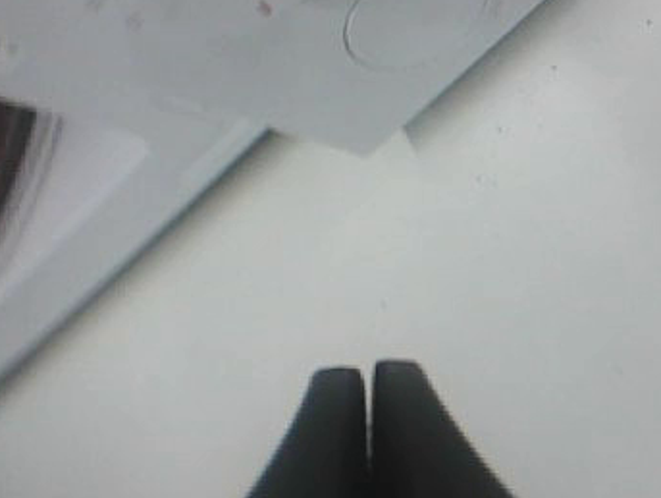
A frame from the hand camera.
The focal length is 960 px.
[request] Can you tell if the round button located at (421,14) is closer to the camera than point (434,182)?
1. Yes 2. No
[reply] 1.
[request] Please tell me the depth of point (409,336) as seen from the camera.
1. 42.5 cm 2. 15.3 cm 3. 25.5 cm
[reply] 3.
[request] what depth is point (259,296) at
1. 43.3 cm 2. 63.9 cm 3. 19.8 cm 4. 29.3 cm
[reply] 4.
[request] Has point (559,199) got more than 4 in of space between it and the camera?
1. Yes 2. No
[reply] 1.
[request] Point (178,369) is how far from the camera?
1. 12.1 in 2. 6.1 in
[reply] 1.
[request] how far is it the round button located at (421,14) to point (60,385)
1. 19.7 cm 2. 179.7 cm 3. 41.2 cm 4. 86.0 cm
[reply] 1.
